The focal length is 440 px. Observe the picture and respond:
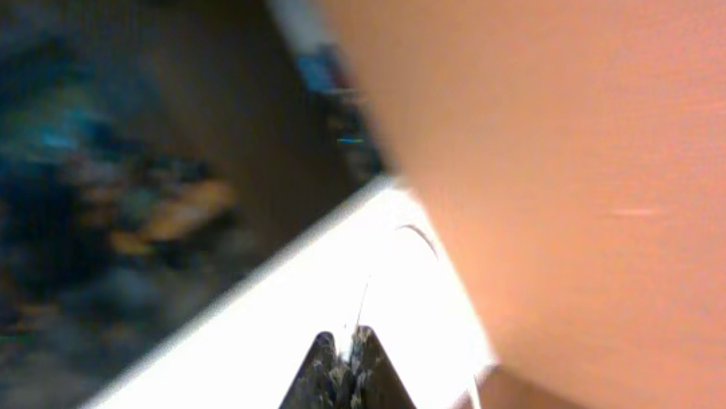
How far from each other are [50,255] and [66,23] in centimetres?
120.0

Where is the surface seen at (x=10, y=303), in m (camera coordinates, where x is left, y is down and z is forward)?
(1.824, 0.513, 2.099)

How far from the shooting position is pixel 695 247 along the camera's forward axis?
39.0cm

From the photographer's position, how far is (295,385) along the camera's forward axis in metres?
0.067

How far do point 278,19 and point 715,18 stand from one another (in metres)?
1.630

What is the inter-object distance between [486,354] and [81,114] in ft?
7.606

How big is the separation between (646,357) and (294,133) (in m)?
1.517

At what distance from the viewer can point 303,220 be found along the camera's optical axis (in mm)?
1930

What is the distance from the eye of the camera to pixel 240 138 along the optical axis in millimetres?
1788

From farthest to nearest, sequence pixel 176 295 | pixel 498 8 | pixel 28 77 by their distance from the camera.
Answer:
pixel 176 295
pixel 28 77
pixel 498 8

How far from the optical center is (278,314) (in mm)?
568

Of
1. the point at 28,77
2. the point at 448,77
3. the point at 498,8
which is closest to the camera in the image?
the point at 498,8

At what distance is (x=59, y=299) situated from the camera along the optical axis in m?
2.203

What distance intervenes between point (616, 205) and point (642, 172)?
0.047 meters

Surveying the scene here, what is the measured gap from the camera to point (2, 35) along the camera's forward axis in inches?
78.55

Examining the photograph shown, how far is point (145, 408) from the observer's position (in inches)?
18.84

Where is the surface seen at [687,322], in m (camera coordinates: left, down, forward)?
(-0.318, 0.116, 0.445)

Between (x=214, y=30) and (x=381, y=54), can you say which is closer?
(x=381, y=54)

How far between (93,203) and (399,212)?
7.138 feet

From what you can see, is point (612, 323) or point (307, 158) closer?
point (612, 323)

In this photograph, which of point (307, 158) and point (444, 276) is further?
point (307, 158)

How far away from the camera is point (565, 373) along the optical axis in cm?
63.2

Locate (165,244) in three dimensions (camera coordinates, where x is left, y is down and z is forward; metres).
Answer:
(1.130, 0.230, 2.411)
